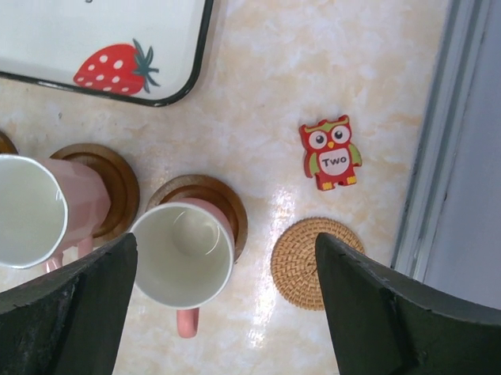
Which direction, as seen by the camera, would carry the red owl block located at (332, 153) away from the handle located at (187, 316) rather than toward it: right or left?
right
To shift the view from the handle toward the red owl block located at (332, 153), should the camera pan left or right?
right
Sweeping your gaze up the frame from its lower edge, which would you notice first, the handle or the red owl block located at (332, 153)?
the handle
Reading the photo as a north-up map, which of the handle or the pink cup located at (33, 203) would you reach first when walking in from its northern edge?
the pink cup
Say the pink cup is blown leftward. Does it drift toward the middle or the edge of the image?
the edge
